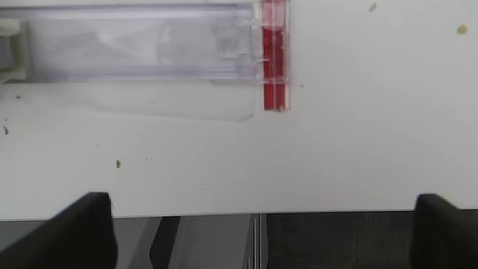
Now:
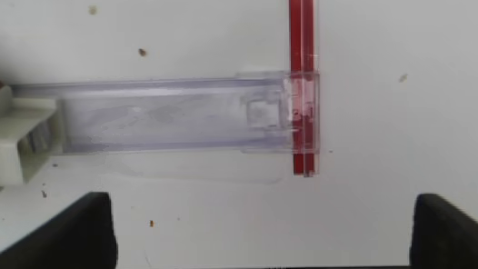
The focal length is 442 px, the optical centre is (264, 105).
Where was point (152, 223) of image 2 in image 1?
[118, 163]
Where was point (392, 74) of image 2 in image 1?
[361, 2]
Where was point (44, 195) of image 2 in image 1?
[6, 132]
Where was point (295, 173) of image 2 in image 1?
[266, 108]
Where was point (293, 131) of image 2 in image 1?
[264, 60]
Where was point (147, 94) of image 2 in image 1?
[115, 20]
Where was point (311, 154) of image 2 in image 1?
[281, 87]
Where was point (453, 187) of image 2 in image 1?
[423, 124]
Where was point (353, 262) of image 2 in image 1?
[325, 205]
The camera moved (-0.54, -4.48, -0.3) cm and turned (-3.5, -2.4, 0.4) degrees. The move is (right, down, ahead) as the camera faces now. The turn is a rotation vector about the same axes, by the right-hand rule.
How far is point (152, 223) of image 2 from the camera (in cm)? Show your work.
In image 1: (118, 163)
Lens distortion: small
Corrected for the turn = (118, 163) rotated by (3.5, 2.4, -0.4) degrees = (139, 136)
Parallax in y = 136 - 223 = -87 px
Pixels from centre = 136 - 105 = 31 px
Depth = (focal length * move down - pixels from centre * move ahead) / parallax = (442 * (-4.48) - 31 * (-0.3)) / (-87) = (-1980.16 - (-9.3)) / (-87) = -1970.86 / (-87) = 22.7 cm
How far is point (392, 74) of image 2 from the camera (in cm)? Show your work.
In image 1: (361, 2)
Lens distortion: small
Corrected for the turn = (361, 2) rotated by (3.5, 2.4, -0.4) degrees = (382, -29)
Parallax in y = -29 - 74 = -103 px
Pixels from centre = -29 - 105 = -134 px
Depth = (focal length * move down - pixels from centre * move ahead) / parallax = (442 * (-4.48) - (-134) * (-0.3)) / (-103) = (-1980.16 - 40.2) / (-103) = -2020.36 / (-103) = 19.6 cm
